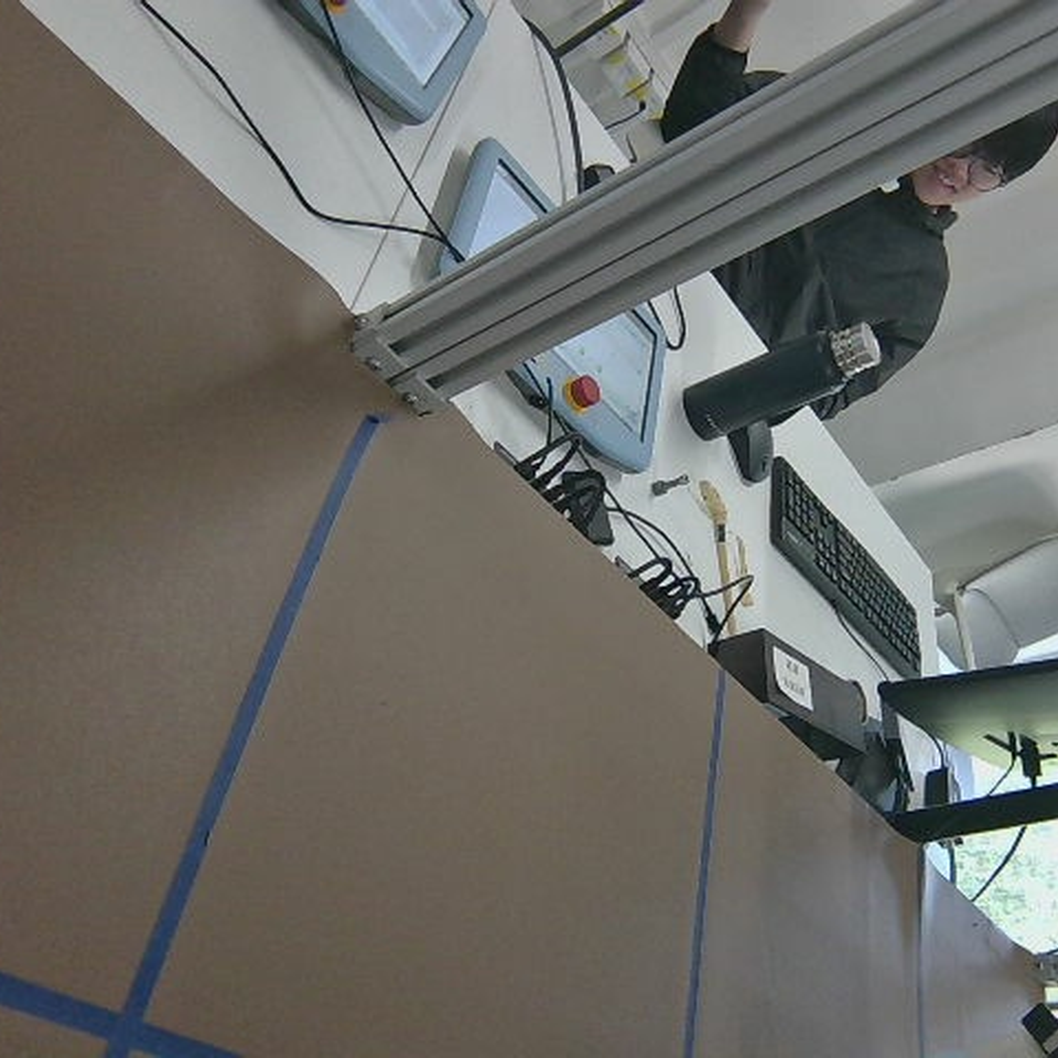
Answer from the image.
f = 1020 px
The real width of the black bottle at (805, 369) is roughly 7.2 cm.
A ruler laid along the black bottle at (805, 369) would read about 23.1 cm.
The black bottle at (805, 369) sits 113.2 cm from the camera.
